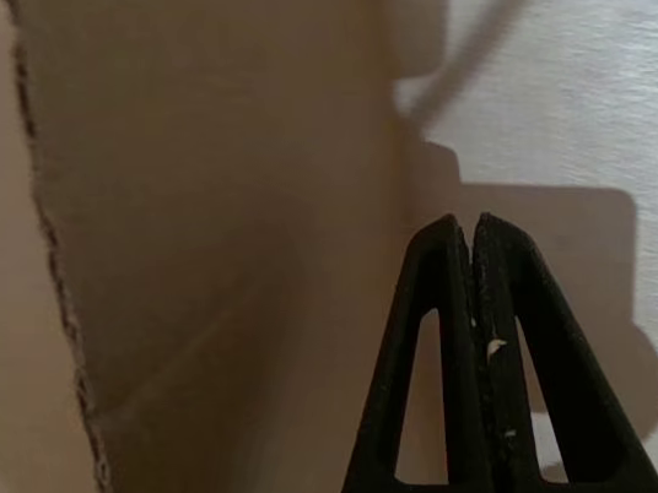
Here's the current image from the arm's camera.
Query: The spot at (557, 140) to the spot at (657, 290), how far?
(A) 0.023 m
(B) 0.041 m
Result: (B)
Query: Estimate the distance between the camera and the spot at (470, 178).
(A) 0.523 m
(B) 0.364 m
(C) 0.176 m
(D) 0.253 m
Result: (C)
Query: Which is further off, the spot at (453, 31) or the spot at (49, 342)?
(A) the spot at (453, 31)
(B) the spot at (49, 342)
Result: (B)
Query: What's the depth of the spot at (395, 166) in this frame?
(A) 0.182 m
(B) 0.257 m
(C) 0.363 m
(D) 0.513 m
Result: (A)
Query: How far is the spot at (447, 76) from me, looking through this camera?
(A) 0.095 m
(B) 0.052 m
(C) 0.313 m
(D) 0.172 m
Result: (D)
